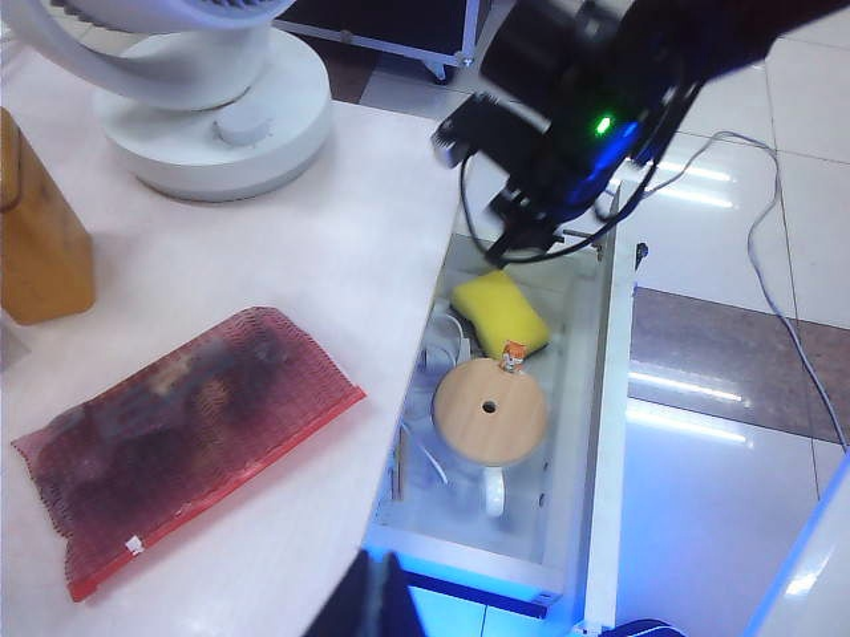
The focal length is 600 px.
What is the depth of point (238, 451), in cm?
39.3
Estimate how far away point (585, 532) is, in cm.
44.7
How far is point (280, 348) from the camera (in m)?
0.431
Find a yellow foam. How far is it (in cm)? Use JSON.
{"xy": [488, 299], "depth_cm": 65.9}
